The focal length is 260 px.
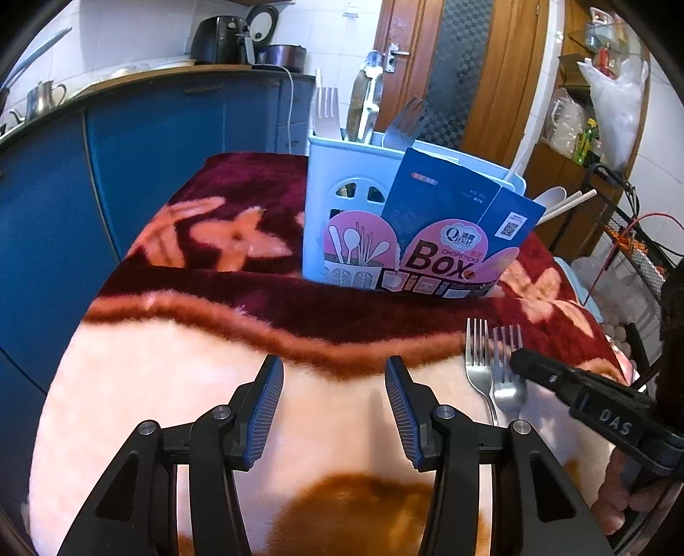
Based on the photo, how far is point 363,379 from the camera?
0.494 ft

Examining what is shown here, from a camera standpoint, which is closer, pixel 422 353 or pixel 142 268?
pixel 422 353

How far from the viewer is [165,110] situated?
42.2 centimetres

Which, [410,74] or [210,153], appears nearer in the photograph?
[210,153]

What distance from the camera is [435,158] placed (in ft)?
0.41

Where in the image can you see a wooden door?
(505, 77)

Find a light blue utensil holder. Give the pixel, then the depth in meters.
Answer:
(325, 205), 0.165 meters

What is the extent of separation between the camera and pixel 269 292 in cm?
19.0

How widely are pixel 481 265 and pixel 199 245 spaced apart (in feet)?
0.83

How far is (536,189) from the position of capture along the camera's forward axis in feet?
2.85

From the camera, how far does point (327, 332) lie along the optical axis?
0.17m

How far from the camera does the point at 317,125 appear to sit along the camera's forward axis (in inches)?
6.10

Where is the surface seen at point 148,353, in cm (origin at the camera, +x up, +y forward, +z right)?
(-4.0, 13.7, -12.2)

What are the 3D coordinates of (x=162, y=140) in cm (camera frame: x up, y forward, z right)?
(37.6, 46.8, -43.1)

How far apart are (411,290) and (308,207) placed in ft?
0.34

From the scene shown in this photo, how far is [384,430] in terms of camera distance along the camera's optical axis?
0.425 feet

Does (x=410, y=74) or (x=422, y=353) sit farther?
(x=410, y=74)

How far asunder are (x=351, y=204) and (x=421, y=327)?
100 millimetres

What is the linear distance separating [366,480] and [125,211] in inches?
26.61
